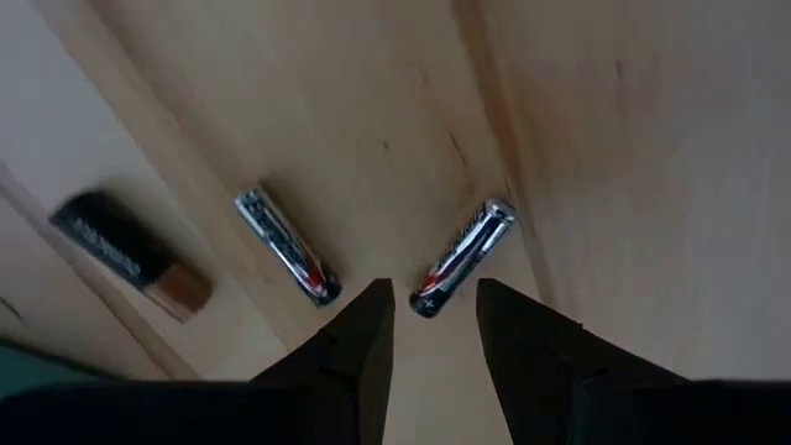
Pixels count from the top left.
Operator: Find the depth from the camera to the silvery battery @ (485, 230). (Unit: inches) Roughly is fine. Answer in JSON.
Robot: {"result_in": 4}
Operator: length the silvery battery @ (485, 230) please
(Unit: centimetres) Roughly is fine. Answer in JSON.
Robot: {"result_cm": 4}
